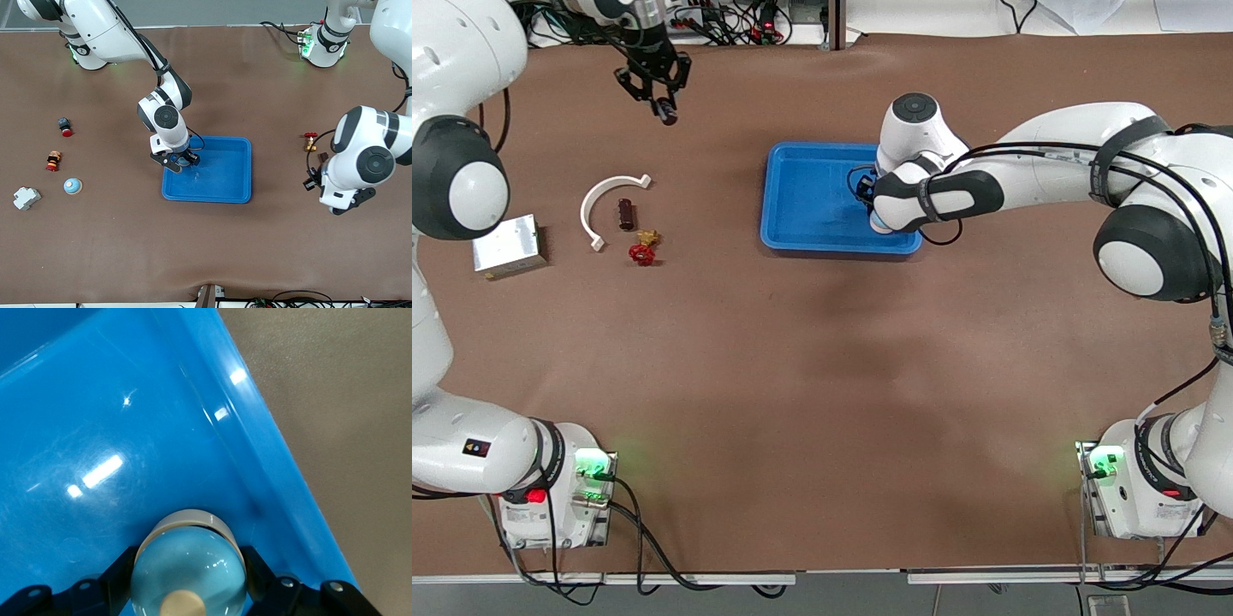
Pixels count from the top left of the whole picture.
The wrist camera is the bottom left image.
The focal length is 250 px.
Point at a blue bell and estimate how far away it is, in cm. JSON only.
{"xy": [187, 571], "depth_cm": 11.1}
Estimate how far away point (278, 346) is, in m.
0.136
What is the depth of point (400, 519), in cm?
14.5
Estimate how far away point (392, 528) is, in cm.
14.6
